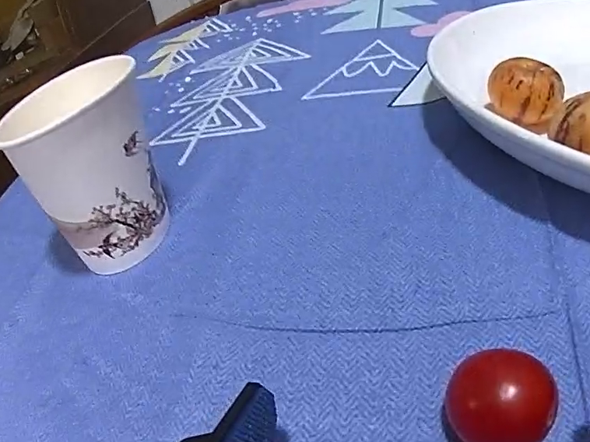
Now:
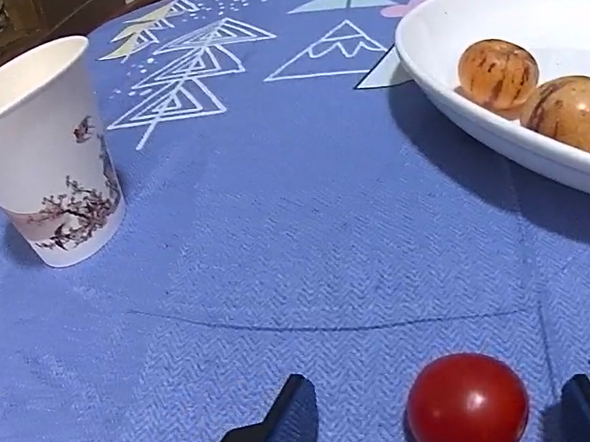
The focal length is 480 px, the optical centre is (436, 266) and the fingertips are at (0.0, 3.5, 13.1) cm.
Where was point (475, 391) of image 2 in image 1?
[508, 383]
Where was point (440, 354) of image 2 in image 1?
[474, 351]
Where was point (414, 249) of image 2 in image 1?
[450, 257]
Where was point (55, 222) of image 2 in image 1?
[104, 231]
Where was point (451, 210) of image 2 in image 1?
[483, 220]
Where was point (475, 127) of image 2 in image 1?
[505, 141]
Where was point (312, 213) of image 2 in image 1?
[352, 224]
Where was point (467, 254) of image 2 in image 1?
[500, 263]
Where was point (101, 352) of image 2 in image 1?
[149, 353]
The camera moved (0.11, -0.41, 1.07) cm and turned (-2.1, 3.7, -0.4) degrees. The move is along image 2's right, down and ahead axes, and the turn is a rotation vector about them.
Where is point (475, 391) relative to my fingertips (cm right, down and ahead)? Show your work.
Match in image 1: (508, 383)
Lens distortion: small
Corrected for the turn = (508, 383) rotated by (2.1, -3.7, 0.4) degrees = (475, 364)
Shift in y = 364 - 391 = -27 px
Pixels from centre = 364 - 266 = 98 px
Depth = (focal length * move down - pixels from centre * move ahead) / shift = (480 * (-0.41) - 98 * 1.07) / (-27) = (-196.8 - 104.86) / (-27) = -301.66 / (-27) = 11.2 cm
Right of the camera = (x - centre x) * depth / focal length = (475 - 436) * 11.2 / 480 = 0.9 cm
Down from the camera = (y - centre y) * depth / focal length = (391 - 266) * 11.2 / 480 = 2.9 cm
From the fingertips = (right, down, depth) - fingertips = (0.9, 2.9, 11.2) - (0.0, 3.5, 13.1) = (0.9, -0.6, -1.9) cm
Would closing now pinch that exact spot? yes
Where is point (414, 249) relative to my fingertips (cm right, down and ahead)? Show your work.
Match in image 1: (450, 257)
Lens distortion: too large to triangulate
Depth: about 17.3 cm
Right of the camera = (x - centre x) * depth / focal length = (414 - 436) * 17.3 / 480 = -0.8 cm
Down from the camera = (y - centre y) * depth / focal length = (249 - 266) * 17.3 / 480 = -0.6 cm
From the fingertips = (right, down, depth) - fingertips = (-0.8, -0.6, 17.3) - (0.0, 3.5, 13.1) = (-0.8, -4.1, 4.2) cm
Would closing now pinch that exact spot? no
